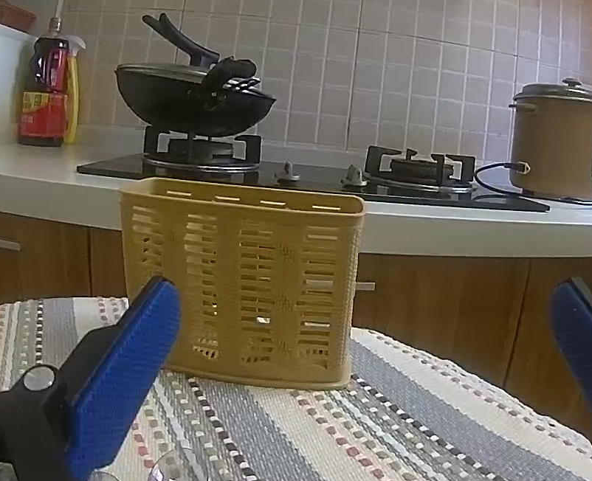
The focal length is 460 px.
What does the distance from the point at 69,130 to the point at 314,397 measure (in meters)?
0.957

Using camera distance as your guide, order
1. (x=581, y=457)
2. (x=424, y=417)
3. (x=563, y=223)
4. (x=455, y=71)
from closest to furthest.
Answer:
(x=581, y=457) → (x=424, y=417) → (x=563, y=223) → (x=455, y=71)

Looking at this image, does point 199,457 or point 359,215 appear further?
point 359,215

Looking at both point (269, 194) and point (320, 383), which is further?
point (269, 194)

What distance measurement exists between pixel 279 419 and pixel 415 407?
103mm

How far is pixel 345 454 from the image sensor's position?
276 millimetres

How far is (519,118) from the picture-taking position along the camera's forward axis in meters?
0.896

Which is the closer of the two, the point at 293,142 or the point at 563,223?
the point at 563,223

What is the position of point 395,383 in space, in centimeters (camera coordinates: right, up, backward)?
(7.8, -12.0, -35.9)

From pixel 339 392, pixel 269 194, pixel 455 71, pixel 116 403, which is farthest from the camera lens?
pixel 455 71

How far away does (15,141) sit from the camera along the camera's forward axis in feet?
2.952

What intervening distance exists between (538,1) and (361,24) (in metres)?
0.536

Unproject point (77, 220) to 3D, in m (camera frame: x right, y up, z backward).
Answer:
(-0.277, 0.015, -0.527)

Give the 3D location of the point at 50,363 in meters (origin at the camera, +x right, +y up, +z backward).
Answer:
(-0.214, -0.113, -0.345)

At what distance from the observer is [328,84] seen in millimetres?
1065

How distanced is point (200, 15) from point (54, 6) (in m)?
0.415

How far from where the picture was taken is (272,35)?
1031 mm

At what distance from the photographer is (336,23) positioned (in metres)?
1.028

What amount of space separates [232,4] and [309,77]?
272 mm

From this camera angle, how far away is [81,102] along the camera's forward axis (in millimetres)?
1053

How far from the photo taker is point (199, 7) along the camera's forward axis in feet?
3.301

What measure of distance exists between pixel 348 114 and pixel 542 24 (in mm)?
632

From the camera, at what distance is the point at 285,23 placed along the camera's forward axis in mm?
1025
